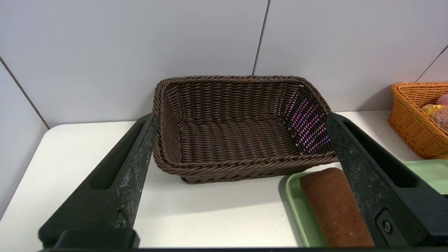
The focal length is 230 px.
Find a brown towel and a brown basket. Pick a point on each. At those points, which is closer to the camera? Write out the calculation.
Brown towel: at (326, 186), depth: about 34.2 cm
Brown basket: at (243, 131), depth: about 46.8 cm
Compare the depths: 34.2 < 46.8
Answer: brown towel
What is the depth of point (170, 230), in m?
0.331
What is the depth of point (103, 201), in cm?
6.7
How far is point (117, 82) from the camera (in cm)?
40.5
